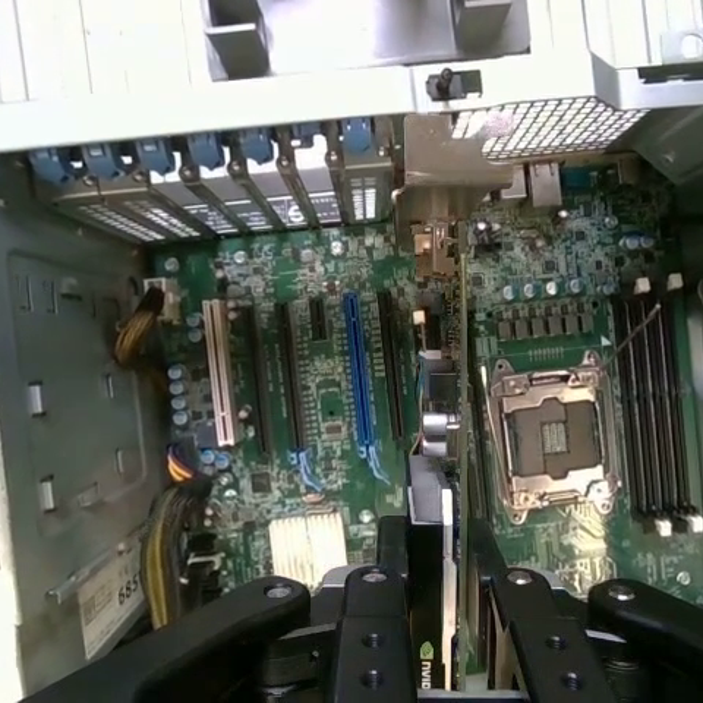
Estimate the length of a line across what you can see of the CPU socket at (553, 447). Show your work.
True size ≈ 8.2 cm
Endpoints: (544, 371), (561, 503)
Apparent size = √((561 − 544)² + (503 − 371)²) = 133 px
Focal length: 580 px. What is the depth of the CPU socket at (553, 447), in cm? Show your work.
Distance = focal length × true size ÷ apparent size = 580 × 8.2 ÷ 133 = 35.8 cm
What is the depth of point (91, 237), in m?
0.286
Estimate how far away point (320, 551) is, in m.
0.349
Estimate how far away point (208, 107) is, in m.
0.199
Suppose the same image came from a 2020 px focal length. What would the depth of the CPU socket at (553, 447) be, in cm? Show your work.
Distance = focal length × true size ÷ apparent size = 2020 × 8.2 ÷ 133 = 124.5 cm
